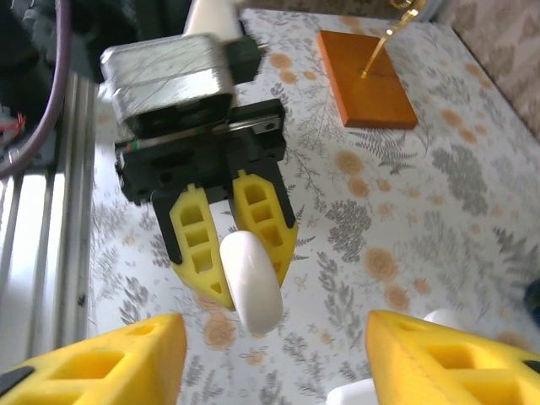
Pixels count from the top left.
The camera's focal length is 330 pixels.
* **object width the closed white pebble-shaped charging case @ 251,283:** 2 cm
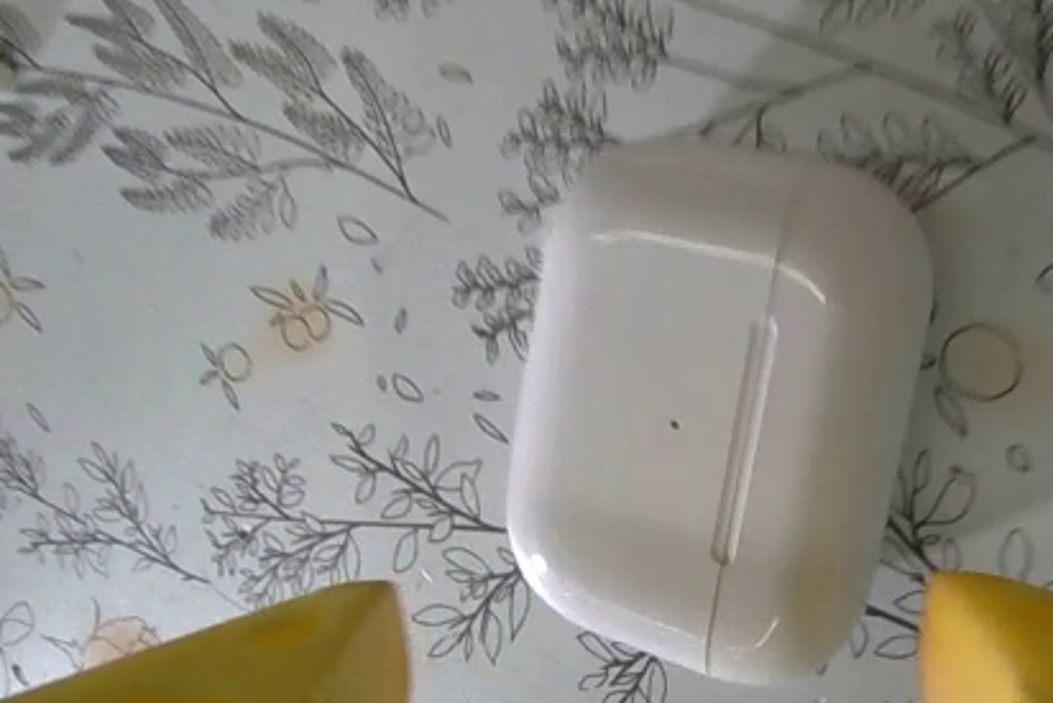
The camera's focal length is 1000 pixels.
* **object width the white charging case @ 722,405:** 4 cm
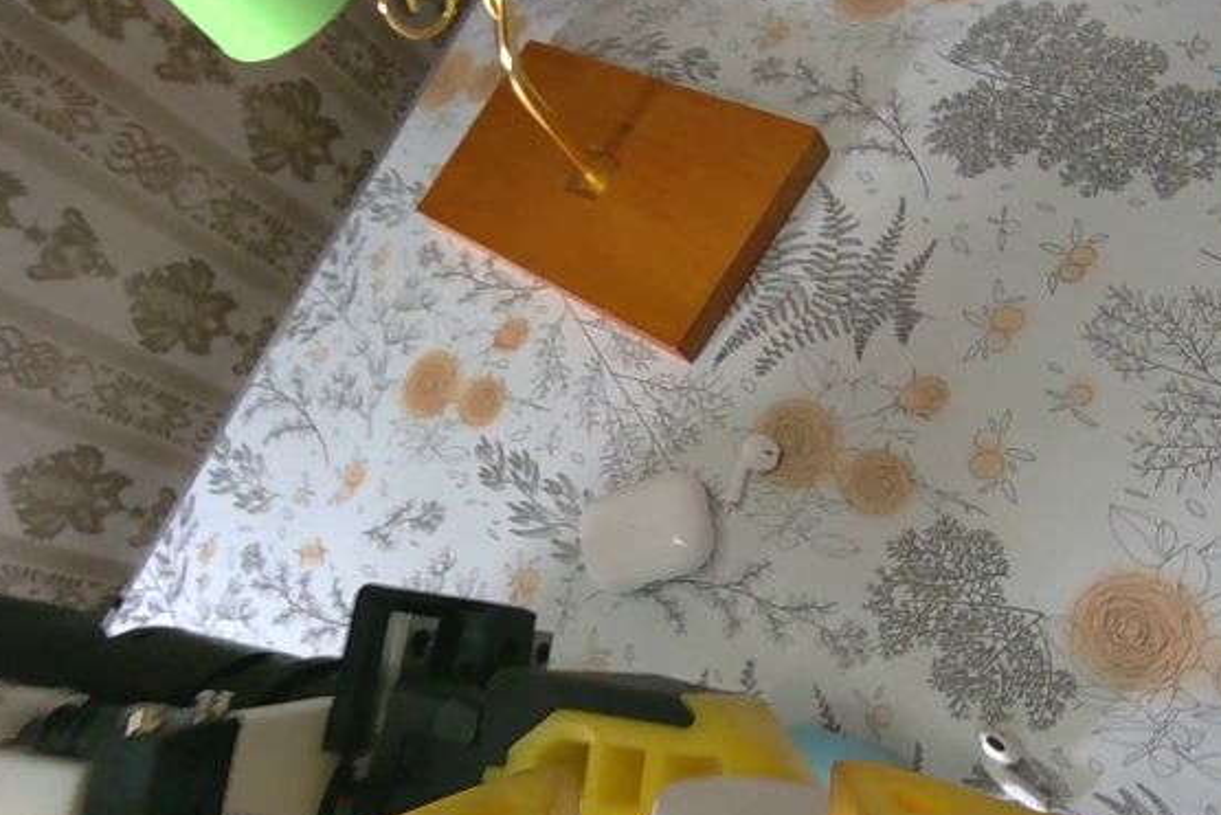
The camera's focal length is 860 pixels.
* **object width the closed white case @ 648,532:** 6 cm
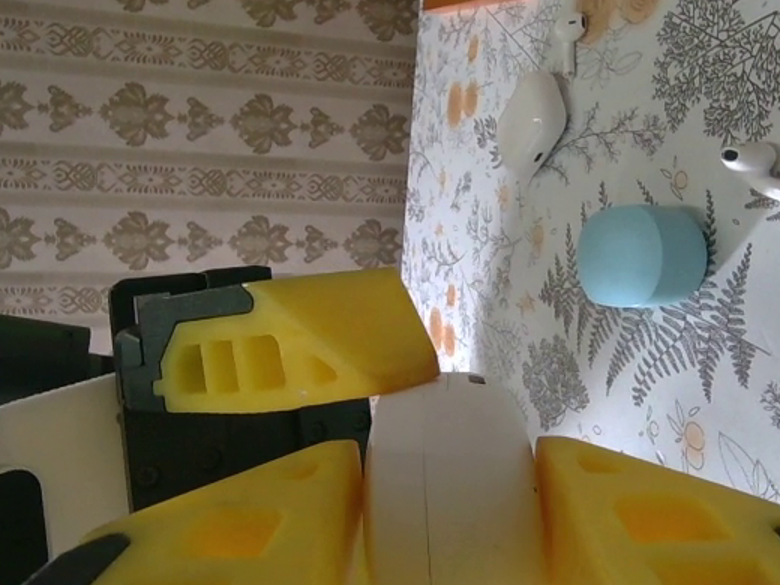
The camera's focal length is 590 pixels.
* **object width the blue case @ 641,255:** 4 cm
